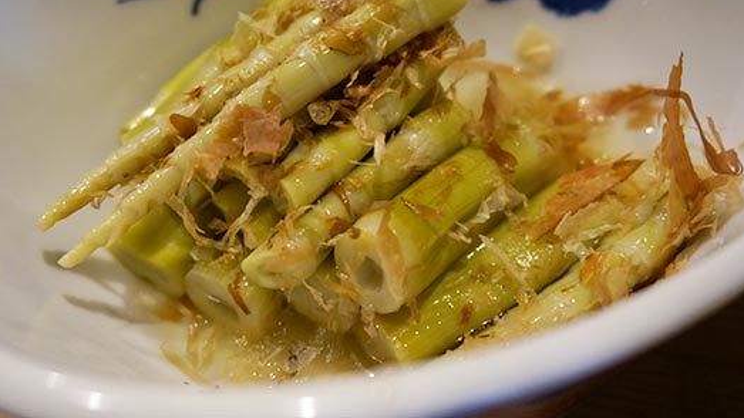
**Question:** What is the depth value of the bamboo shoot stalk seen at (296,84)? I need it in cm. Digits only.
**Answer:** 19.1

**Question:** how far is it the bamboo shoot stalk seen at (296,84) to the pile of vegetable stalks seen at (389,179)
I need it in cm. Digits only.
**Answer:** 1.9

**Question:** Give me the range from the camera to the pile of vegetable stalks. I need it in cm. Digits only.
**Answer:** 19.0

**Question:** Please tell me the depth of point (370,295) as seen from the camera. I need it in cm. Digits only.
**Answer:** 18.1

